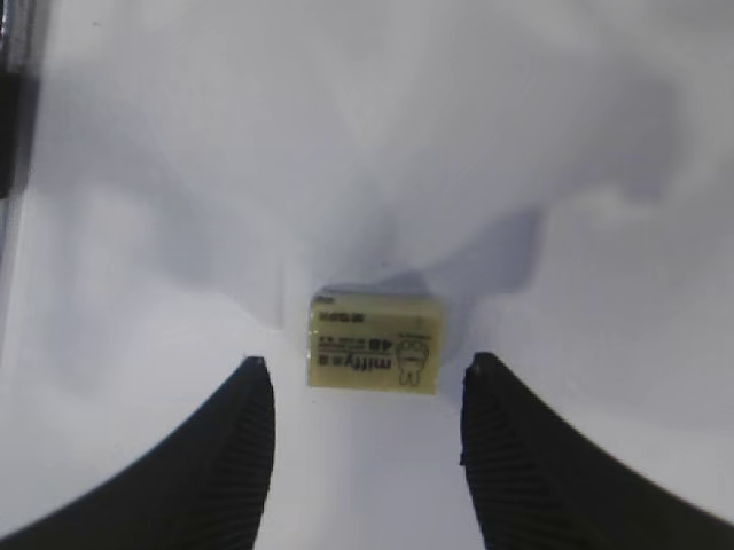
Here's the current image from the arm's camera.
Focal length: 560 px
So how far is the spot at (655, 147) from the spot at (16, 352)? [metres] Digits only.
0.169
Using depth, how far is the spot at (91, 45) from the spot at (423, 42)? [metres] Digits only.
0.076
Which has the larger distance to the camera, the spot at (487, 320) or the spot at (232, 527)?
spot at (487, 320)
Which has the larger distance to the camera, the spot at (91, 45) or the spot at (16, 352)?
spot at (16, 352)
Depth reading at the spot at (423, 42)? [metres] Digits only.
0.128
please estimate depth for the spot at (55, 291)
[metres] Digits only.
0.146
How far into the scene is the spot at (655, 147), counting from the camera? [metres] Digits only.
0.131
